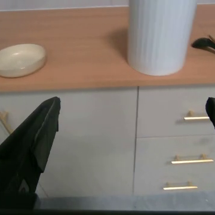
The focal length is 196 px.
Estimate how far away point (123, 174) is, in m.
0.695
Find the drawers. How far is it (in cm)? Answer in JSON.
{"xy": [192, 161], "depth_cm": 62.4}
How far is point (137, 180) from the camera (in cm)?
72.8
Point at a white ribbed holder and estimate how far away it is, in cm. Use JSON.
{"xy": [162, 33], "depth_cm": 34.1}
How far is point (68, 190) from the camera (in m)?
0.789
